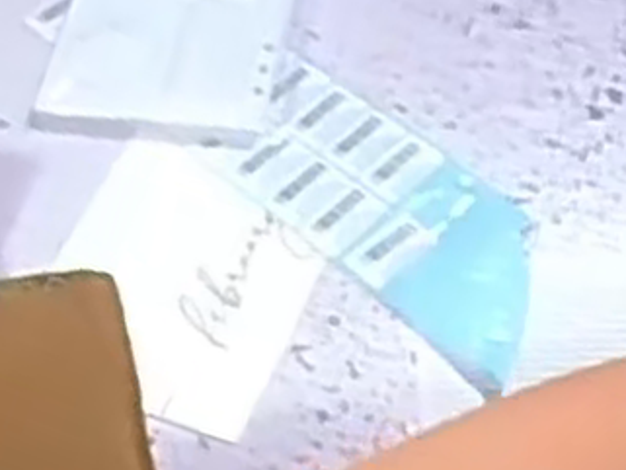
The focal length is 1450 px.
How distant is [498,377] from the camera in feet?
2.63

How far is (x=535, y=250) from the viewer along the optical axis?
0.85 m

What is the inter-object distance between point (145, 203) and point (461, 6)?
0.26 meters

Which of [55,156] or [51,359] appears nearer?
[51,359]

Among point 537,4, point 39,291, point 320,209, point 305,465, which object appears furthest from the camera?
point 537,4

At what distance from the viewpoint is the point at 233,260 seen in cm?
86.7

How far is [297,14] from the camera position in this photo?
97.9 cm

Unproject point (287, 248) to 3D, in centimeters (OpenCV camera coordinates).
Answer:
(-1.5, 0.8, 86.8)

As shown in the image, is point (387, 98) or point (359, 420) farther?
point (387, 98)

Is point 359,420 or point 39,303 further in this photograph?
point 359,420

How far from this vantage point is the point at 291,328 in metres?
0.83

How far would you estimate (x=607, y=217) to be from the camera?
2.842 feet

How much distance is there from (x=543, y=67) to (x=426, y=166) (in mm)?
115

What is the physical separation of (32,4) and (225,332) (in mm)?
302

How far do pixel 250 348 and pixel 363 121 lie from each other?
18.1 centimetres

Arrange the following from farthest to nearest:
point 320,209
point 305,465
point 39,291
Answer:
point 320,209 > point 305,465 > point 39,291

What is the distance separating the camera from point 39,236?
2.880 feet

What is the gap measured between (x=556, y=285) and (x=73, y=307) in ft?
1.59

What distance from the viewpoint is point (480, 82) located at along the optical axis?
93.8cm

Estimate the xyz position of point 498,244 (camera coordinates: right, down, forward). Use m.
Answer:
(0.111, 0.006, 0.861)

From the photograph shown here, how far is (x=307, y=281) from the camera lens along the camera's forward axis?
850mm

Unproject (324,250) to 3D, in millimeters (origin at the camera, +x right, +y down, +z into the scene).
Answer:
(7, 9, 865)

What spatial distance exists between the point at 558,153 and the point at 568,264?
0.09 meters
